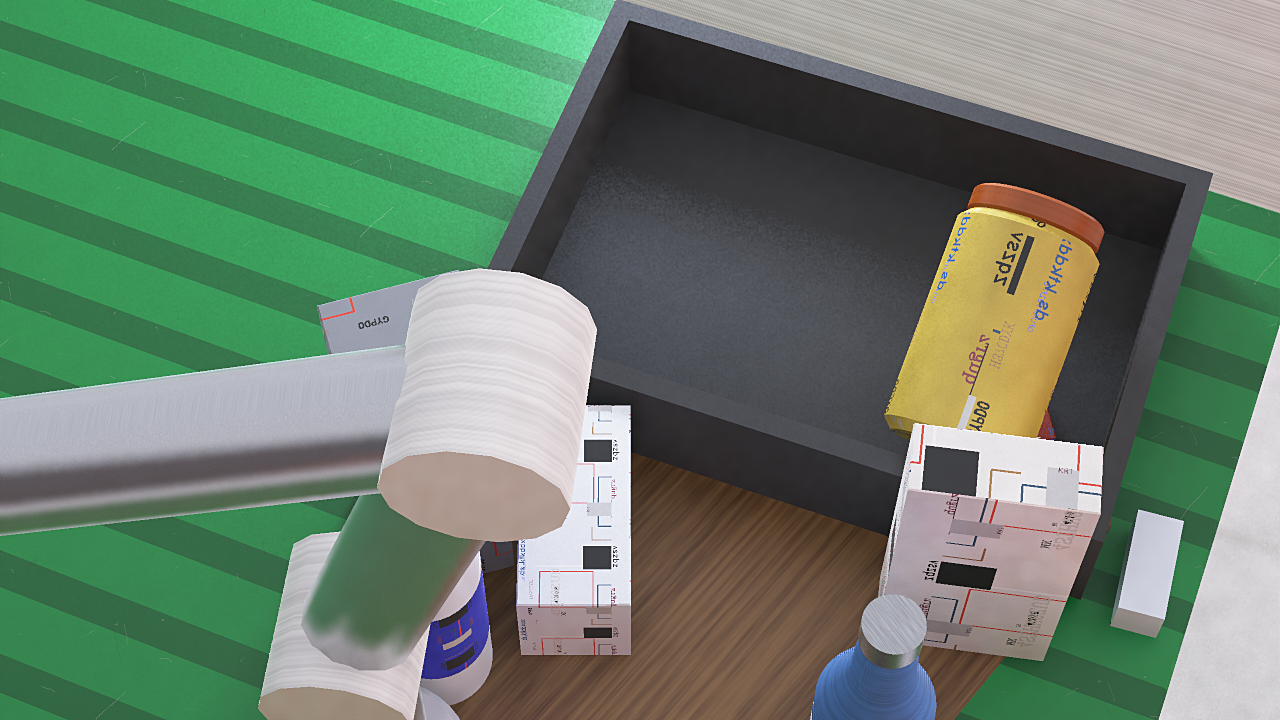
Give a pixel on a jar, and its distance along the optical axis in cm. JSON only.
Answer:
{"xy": [998, 315], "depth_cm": 126.0}

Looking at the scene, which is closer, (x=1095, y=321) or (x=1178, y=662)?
(x=1095, y=321)

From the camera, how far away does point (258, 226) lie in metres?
1.45

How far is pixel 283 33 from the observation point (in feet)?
5.00

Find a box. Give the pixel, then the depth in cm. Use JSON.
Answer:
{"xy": [991, 536], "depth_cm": 117.6}

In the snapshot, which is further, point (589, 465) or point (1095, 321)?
point (1095, 321)

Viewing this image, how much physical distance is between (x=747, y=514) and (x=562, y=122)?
0.861 feet

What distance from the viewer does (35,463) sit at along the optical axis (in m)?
0.91

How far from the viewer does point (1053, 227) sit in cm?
127.0

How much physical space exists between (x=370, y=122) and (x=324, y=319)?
0.34 m

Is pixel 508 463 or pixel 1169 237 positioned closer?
pixel 508 463

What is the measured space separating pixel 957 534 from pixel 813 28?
662 mm

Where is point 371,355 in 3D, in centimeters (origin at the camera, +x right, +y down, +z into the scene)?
(-10.2, -0.2, 88.0)

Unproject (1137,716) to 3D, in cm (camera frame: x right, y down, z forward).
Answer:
(27.6, 19.8, 128.3)

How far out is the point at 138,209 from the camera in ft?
4.76

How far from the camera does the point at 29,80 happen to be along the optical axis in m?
1.50

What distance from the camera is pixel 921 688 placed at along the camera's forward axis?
3.652 ft

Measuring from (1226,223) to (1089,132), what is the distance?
288 millimetres

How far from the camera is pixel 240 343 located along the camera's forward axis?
55.22 inches
